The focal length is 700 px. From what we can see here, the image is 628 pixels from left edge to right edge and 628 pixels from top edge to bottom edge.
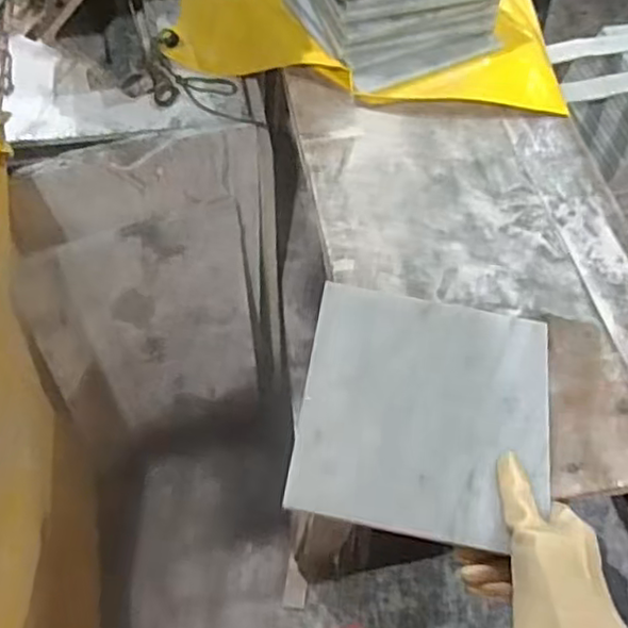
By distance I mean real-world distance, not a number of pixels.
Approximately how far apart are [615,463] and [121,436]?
32.71 inches

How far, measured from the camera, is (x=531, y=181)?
72.5 centimetres

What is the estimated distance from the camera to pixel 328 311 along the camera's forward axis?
2.034 feet

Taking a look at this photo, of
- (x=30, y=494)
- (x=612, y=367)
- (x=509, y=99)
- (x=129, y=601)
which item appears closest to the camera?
(x=612, y=367)

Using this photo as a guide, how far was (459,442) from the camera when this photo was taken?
0.580 metres

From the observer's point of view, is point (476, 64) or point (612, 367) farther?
point (476, 64)

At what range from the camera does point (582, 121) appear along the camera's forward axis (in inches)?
43.34

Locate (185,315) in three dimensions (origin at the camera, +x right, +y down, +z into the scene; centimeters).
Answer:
(-19.3, 0.1, 105.1)

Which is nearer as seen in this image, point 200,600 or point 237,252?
point 237,252

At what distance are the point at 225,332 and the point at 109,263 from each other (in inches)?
10.73

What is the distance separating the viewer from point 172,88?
851 millimetres

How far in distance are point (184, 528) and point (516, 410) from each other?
876 millimetres

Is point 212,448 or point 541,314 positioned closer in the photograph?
point 541,314

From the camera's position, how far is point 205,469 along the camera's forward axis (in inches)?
52.58

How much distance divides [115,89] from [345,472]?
22.59 inches

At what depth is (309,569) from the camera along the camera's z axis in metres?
1.265

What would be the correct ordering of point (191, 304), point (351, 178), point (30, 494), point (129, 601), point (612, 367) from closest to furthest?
point (612, 367)
point (351, 178)
point (30, 494)
point (191, 304)
point (129, 601)

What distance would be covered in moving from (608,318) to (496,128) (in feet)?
0.809

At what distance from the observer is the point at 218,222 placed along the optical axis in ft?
3.141

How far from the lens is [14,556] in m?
0.876

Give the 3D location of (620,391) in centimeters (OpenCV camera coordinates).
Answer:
(26.0, 6.4, 61.5)

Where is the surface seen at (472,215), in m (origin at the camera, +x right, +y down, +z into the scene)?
(0.159, -0.100, 0.704)

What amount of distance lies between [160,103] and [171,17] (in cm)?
18.1
